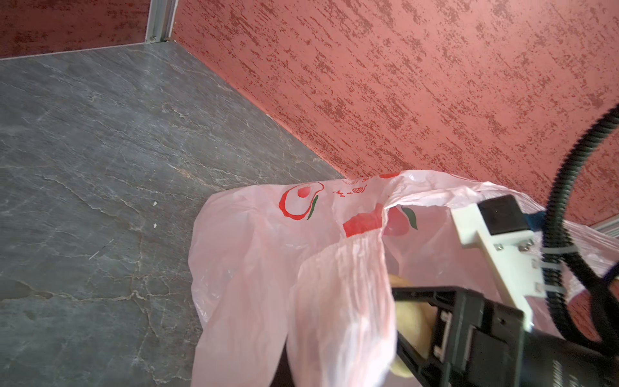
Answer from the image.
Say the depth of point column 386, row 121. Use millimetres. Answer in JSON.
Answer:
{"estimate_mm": 544}
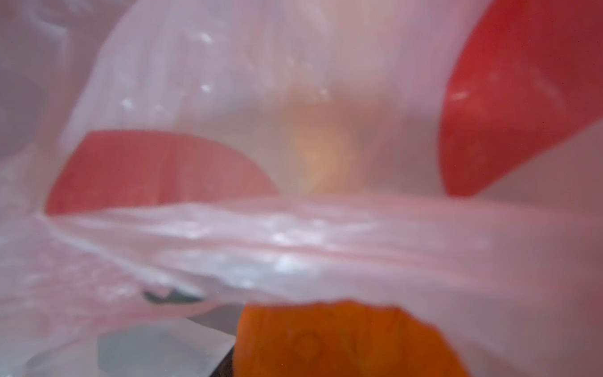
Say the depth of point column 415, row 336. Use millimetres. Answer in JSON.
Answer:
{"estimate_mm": 60}
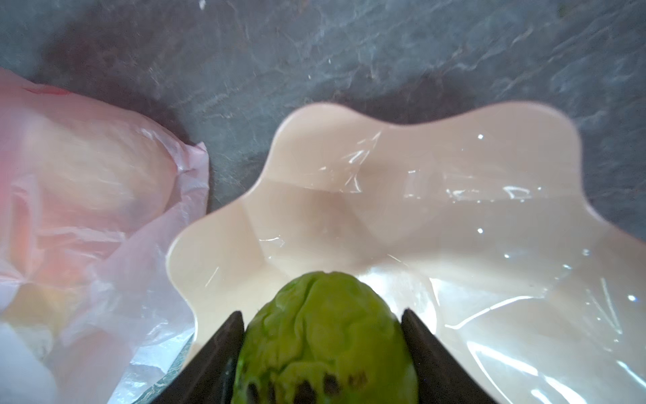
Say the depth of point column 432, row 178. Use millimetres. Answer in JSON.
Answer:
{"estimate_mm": 125}
